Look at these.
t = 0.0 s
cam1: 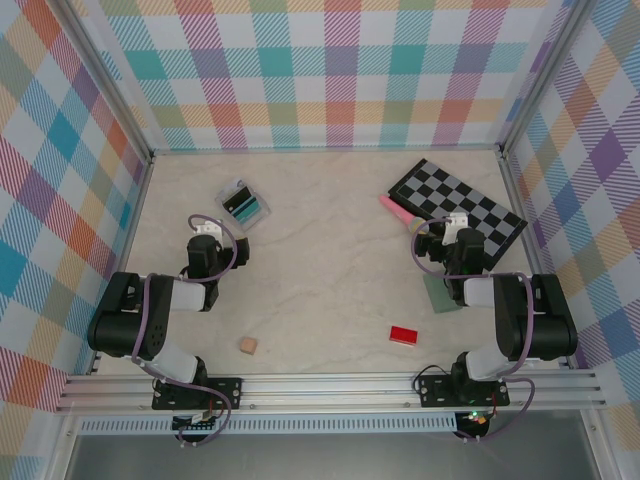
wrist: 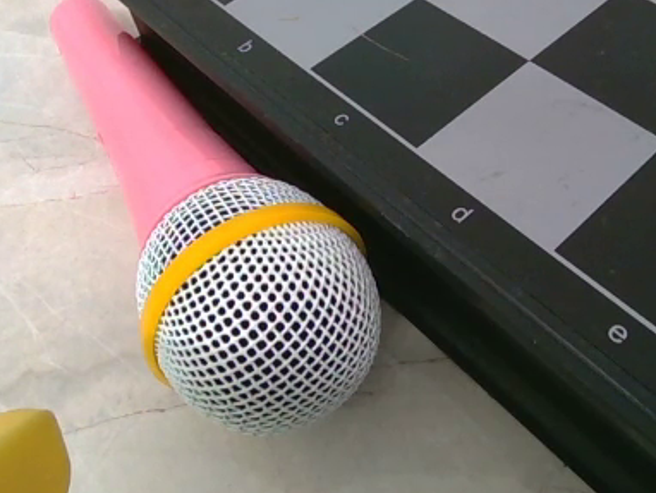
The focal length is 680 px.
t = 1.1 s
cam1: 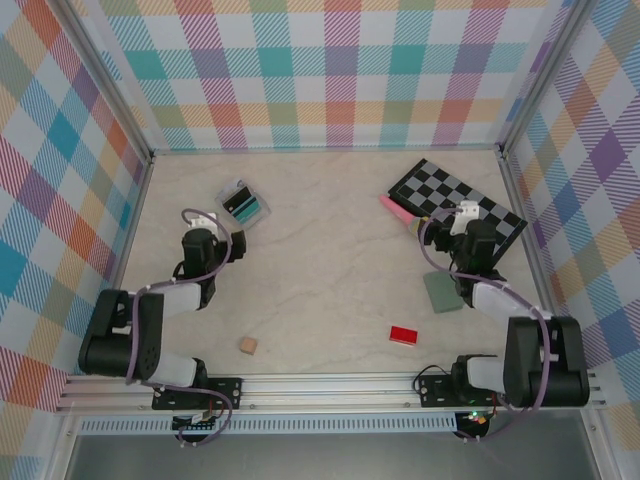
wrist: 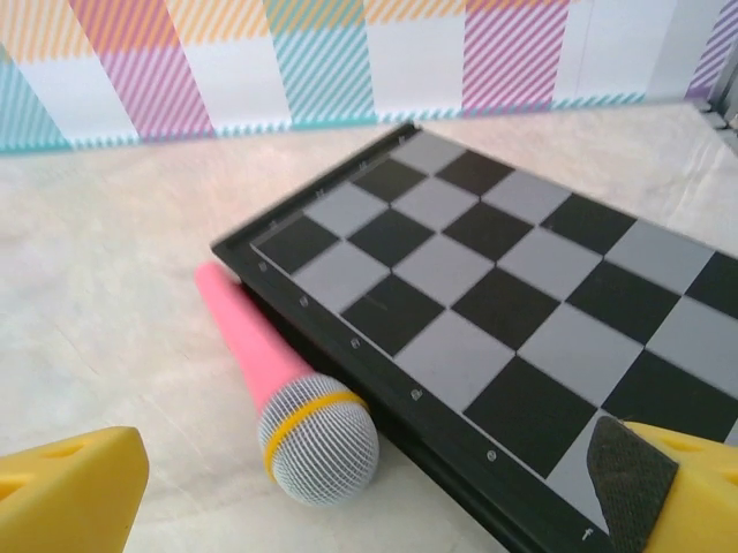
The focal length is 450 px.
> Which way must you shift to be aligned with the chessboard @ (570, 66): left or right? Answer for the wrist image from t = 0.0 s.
right
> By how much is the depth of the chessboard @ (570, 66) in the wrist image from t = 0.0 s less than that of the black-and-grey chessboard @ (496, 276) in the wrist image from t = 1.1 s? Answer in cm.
7.0 cm
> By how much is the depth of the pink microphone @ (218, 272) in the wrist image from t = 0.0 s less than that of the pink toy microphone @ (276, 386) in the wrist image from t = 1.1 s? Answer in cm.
8.2 cm
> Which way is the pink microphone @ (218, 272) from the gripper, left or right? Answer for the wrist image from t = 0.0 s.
left
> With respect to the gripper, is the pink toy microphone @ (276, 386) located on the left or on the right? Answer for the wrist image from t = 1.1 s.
left
